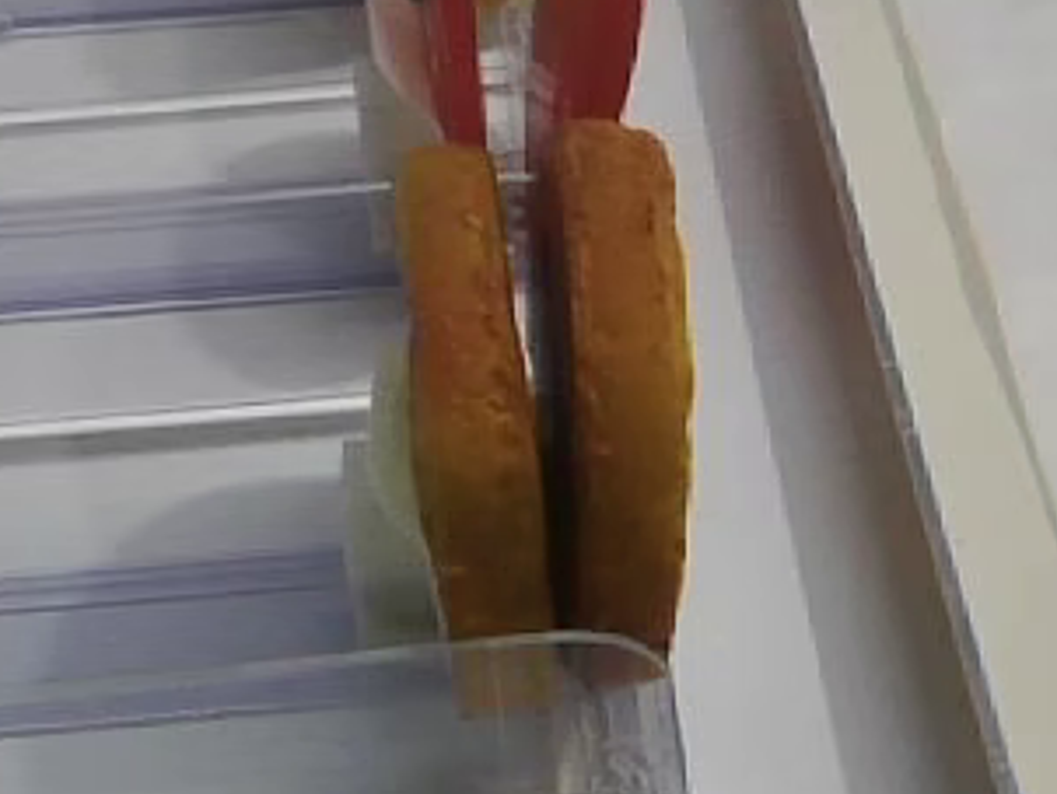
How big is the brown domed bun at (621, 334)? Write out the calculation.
Real size ≈ 8.2 cm
Endpoints: (614, 123), (632, 637)
Size in pixels = √((632 − 614)² + (637 − 123)²) = 514 px
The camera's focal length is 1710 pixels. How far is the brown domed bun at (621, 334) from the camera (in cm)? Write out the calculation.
Distance from the camera = focal length × real size ÷ size in pixels = 1710 × 8.2 ÷ 514 = 27.3 cm
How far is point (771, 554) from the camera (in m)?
0.36
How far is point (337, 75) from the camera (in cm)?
44.6
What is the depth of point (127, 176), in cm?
42.7
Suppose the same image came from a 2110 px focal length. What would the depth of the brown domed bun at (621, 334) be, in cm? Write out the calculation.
Distance from the camera = focal length × real size ÷ size in pixels = 2110 × 8.2 ÷ 514 = 33.7 cm
